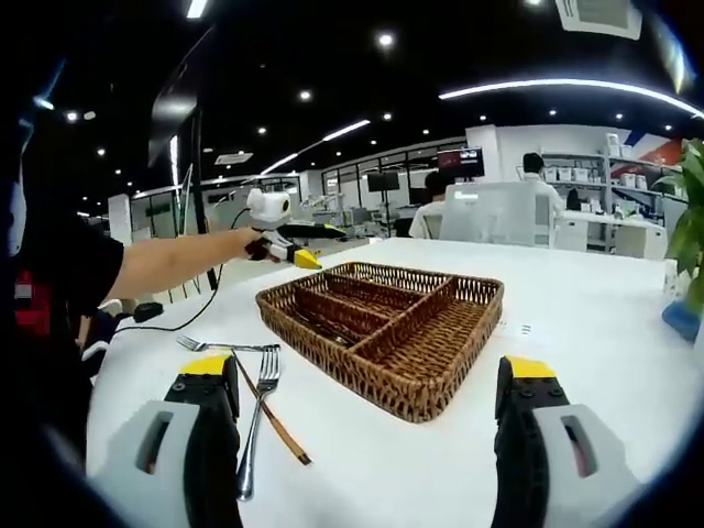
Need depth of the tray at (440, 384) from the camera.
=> It's about 15.3 cm away.
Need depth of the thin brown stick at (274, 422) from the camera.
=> It's about 16.9 cm away.
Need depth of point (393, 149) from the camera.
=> It's about 562.6 cm away.
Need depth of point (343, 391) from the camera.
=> It's about 21.9 cm away.
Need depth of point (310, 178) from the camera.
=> It's about 561.2 cm away.
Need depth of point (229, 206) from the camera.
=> It's about 511.8 cm away.
